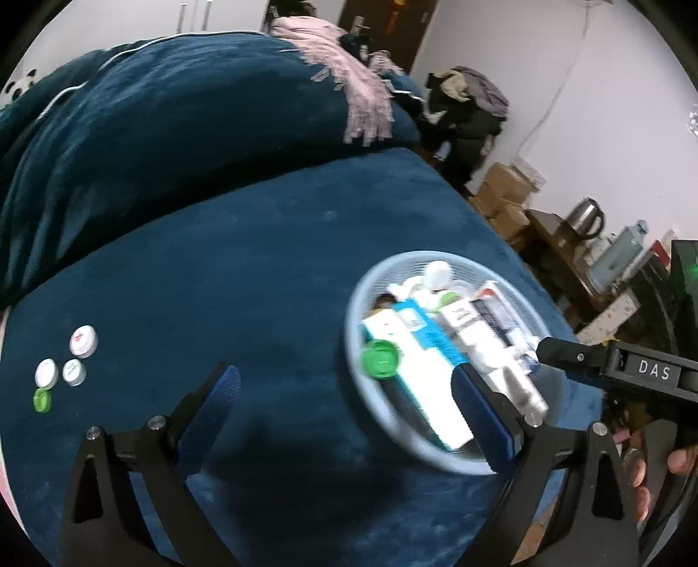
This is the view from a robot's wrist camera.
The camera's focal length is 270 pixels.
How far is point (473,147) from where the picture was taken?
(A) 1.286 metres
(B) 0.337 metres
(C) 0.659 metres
A
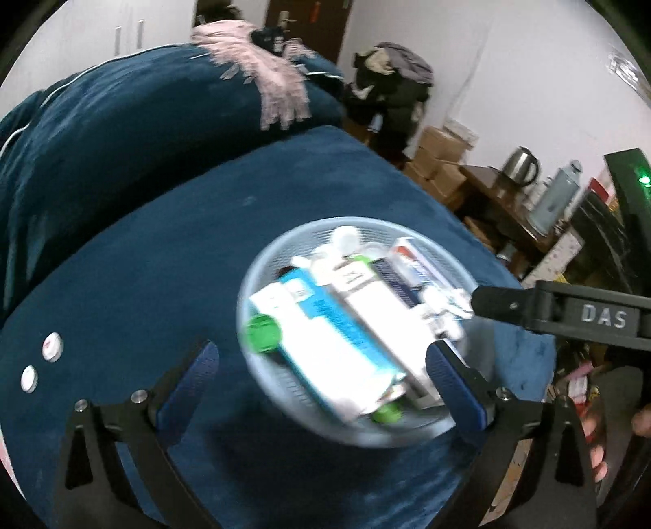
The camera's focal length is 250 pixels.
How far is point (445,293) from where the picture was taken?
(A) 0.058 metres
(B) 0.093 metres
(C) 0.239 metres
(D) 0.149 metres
C
